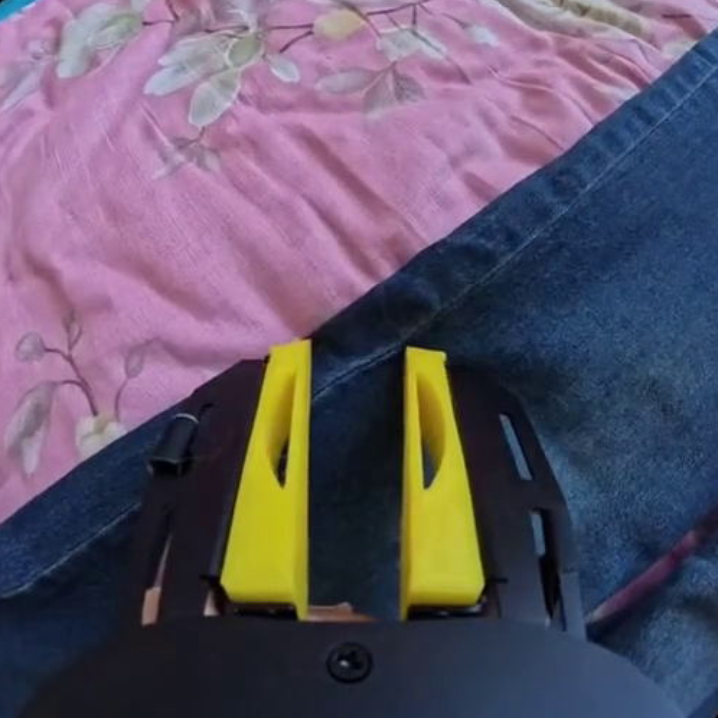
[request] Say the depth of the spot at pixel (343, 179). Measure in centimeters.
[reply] 21.6 cm
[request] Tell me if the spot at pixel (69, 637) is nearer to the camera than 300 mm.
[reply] yes
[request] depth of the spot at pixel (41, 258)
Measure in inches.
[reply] 8.3 in
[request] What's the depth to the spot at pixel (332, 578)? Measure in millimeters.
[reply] 164 mm
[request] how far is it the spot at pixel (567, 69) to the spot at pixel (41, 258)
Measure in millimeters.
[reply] 387 mm
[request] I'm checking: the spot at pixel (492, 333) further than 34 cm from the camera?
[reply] no
